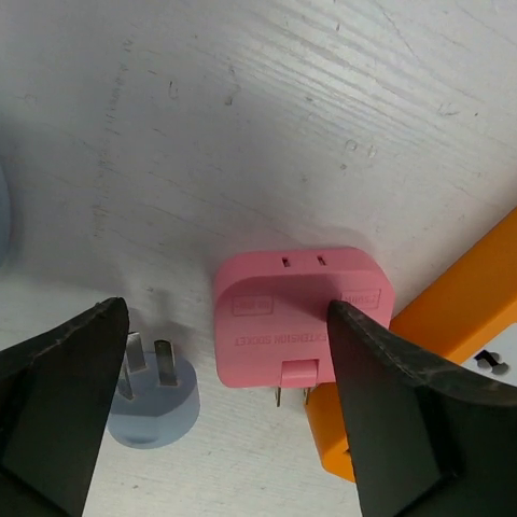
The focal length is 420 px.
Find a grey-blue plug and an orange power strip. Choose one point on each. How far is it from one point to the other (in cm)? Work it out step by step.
Grey-blue plug: at (154, 393), depth: about 15.6 cm
Orange power strip: at (507, 312), depth: about 13.9 cm
Difference in the image plane: about 12.5 cm
Depth difference = 15.6 - 13.9 = 1.7 cm
Straight-line distance = sqrt(difference in the image plane^2 + depth difference^2) = sqrt(12.5^2 + 1.7^2) = 12.6 cm
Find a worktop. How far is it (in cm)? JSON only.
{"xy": [227, 129], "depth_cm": 13.3}
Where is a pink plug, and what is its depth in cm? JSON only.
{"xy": [297, 312], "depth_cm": 15.0}
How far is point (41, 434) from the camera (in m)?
0.090
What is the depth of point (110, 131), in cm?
13.1
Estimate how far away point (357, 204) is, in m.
0.149
